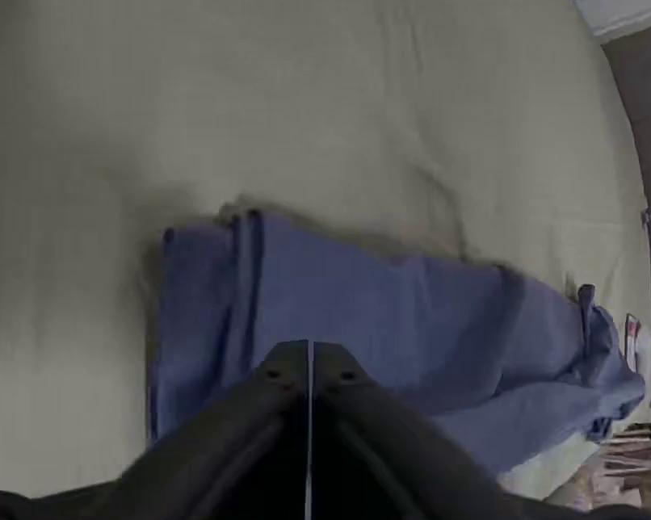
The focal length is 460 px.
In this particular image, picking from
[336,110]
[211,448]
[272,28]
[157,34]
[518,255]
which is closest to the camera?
[211,448]

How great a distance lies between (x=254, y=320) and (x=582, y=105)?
30.34 inches

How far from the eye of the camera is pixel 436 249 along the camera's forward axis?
274 mm

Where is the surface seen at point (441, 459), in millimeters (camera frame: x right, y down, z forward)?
(19, 34, 71)

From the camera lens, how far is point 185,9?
0.15m

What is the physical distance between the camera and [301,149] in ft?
0.64

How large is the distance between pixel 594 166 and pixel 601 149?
11.8cm

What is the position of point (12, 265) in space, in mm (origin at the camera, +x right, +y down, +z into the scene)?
(-87, 6, 110)

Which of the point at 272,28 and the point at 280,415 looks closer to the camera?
the point at 280,415

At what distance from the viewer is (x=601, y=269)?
64.0 cm

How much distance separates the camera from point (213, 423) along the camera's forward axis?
81 mm

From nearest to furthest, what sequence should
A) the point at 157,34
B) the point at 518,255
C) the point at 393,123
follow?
the point at 157,34, the point at 393,123, the point at 518,255

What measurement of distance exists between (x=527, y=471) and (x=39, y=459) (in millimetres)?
465

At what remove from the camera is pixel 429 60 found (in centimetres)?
29.0

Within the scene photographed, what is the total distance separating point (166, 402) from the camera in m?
0.14

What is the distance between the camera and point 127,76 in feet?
0.44

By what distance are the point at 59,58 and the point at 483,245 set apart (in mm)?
291

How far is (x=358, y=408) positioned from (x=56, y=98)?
0.394ft

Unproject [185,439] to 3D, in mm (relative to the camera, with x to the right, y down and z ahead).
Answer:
(-24, 32, 75)

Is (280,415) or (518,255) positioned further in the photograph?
(518,255)

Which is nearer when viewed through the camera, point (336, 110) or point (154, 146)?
point (154, 146)

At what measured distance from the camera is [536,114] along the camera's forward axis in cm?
46.8

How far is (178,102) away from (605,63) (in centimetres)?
137.2
